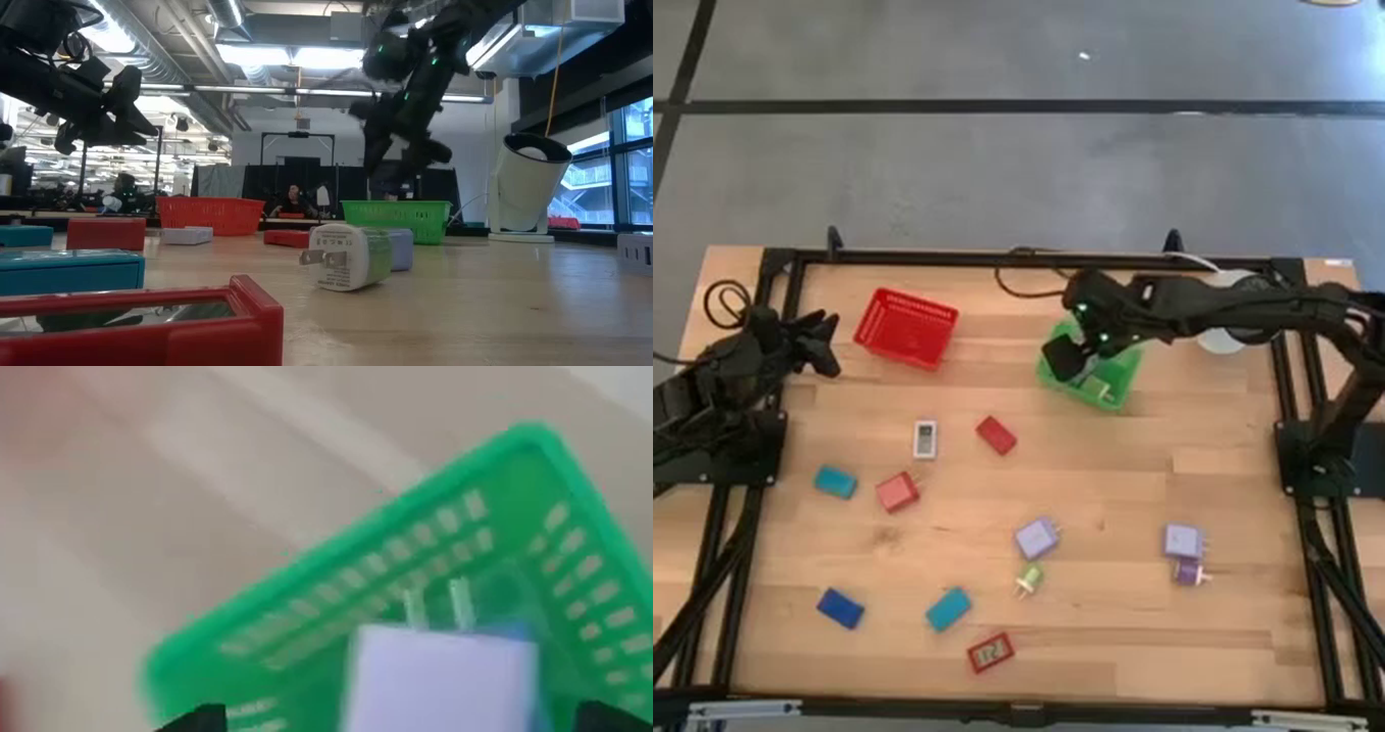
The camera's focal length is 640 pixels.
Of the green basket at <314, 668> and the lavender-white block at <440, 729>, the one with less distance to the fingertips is the lavender-white block.
